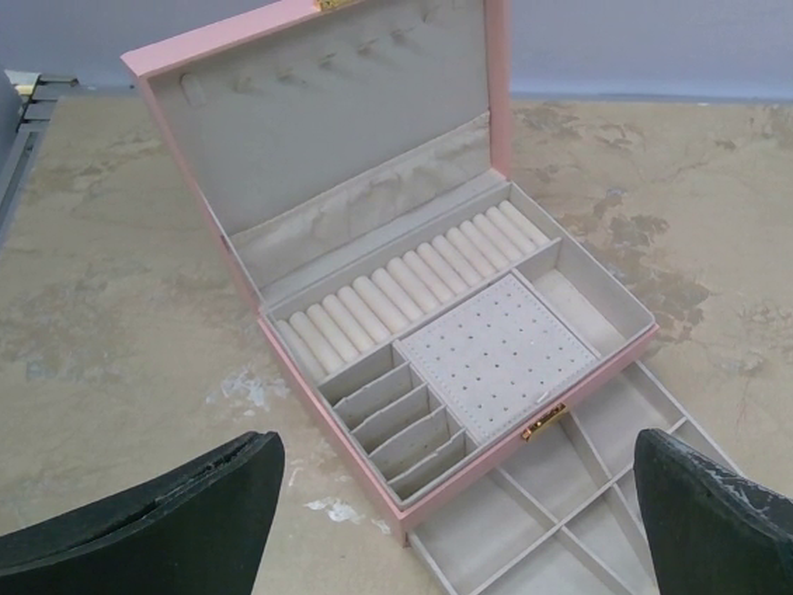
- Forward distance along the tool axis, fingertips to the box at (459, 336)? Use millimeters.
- About 206 mm.
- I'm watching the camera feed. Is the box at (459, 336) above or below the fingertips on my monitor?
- Above.
